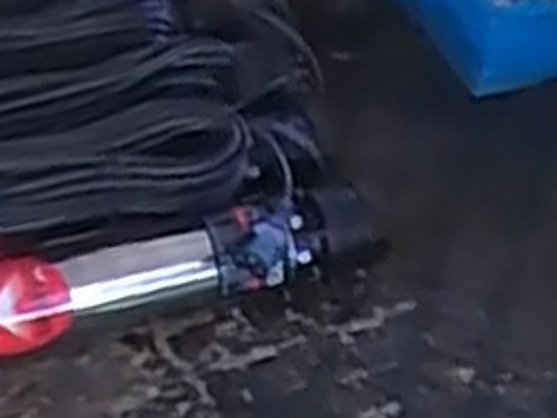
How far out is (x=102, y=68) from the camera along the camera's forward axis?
868 millimetres

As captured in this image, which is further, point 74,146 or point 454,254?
point 454,254

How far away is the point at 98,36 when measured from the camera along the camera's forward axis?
89.7cm

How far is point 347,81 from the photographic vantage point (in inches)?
40.72

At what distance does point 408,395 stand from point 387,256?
9.5 centimetres

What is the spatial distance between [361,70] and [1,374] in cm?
38.6

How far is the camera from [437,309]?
2.895 ft

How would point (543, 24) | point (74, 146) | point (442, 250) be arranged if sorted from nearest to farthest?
point (74, 146), point (442, 250), point (543, 24)

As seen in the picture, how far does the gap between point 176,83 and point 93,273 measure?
137 mm

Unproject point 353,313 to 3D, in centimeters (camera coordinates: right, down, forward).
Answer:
(4.6, 6.6, 87.0)

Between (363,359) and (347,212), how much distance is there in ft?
0.323

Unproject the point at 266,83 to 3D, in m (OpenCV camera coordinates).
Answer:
(-0.008, -0.086, 0.921)

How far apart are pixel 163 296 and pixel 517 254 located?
0.243 metres

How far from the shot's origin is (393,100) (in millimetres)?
1045

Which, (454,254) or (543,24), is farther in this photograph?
(543,24)

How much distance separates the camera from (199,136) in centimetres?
83.0

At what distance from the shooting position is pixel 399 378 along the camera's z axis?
2.788 ft

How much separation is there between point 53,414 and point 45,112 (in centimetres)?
18.3

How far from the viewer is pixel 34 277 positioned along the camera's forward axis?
30.75 inches

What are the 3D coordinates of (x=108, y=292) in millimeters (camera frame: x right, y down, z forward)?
(-103, 51, 816)

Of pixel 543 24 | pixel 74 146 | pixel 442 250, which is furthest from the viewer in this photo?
pixel 543 24

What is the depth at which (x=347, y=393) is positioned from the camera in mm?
833
